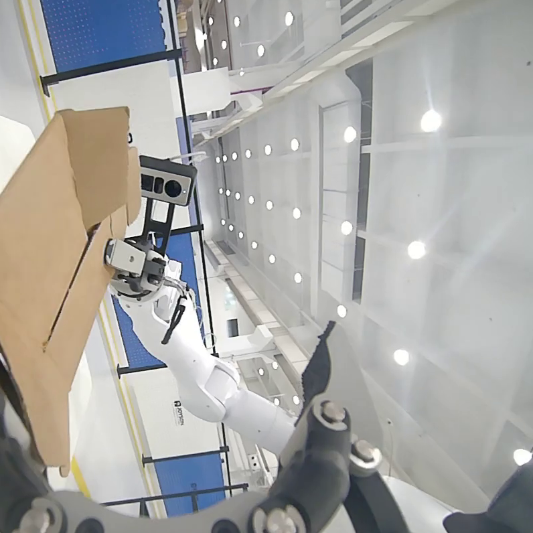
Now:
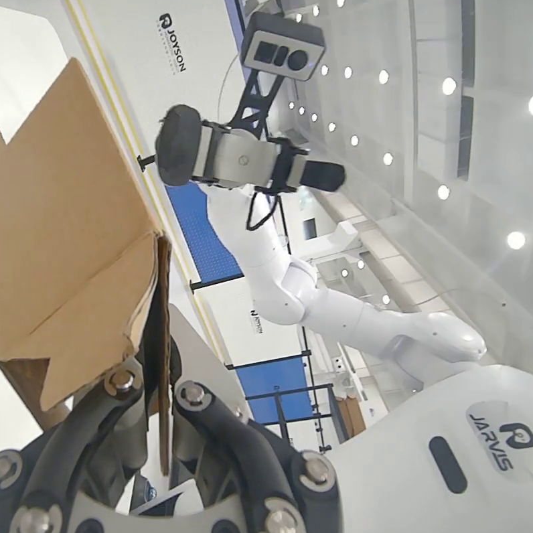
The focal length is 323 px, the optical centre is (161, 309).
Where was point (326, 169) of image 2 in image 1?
moved
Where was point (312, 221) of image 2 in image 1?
[235, 321]
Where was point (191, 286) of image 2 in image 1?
[118, 371]
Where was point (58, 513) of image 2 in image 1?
on the gripper
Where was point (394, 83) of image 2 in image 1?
[304, 219]
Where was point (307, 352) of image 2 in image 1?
[225, 448]
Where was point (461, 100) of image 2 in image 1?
[355, 240]
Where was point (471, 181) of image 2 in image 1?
[364, 304]
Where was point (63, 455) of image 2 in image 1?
on the gripper
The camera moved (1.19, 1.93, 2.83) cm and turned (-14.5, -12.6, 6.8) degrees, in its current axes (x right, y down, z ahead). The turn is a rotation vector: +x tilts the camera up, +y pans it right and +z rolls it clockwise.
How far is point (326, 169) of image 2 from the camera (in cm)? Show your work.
Same point in image 1: it moved, so can't triangulate
Depth ≈ 27.2 cm
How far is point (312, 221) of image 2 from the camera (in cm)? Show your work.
Same point in image 1: (235, 321)
Lens distortion: small
Without the rotation = (235, 321) rotated by (14.5, 12.6, -6.8) degrees = (314, 221)
Disparity in x = 314 - 312 = 2 px, too small to triangulate
Depth ≈ 606.1 cm
